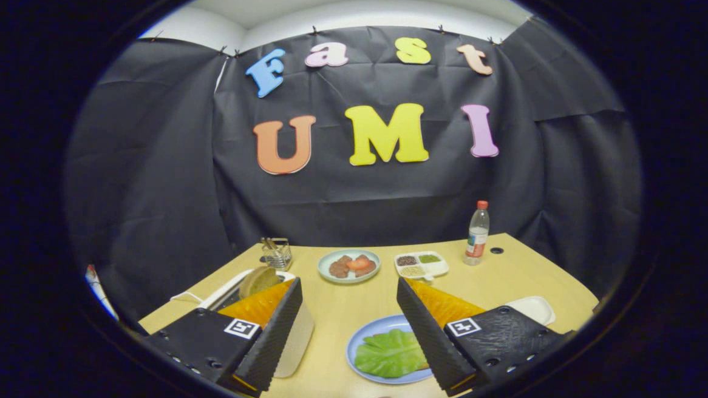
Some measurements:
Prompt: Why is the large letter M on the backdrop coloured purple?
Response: The large letter M is not purple; it is yellow.

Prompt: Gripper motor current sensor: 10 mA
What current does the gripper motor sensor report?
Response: 10 mA

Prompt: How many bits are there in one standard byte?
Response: Eight bits

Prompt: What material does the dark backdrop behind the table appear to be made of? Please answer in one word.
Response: Fabric

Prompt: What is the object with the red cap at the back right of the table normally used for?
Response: It is a bottle, which is normally used for holding a liquid.

Prompt: How far away from the viewer does the spot at pixel x=363, y=232 sit, in cm? Number only.
Response: 91.2

